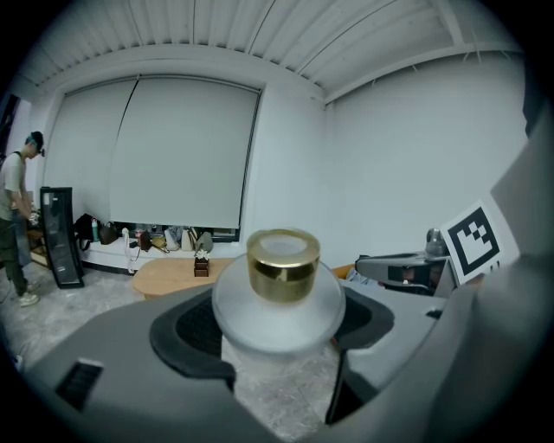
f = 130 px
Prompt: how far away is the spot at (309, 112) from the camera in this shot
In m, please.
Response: 1.610 m from the camera.

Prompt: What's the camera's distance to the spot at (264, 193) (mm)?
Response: About 1547 mm.

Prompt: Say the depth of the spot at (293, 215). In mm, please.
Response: About 1784 mm from the camera.

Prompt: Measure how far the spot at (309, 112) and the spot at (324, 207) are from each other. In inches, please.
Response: Looks like 58.1 in.

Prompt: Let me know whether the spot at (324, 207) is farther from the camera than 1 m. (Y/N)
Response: Y.

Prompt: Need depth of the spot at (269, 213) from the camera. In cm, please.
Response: The depth is 162.5 cm.

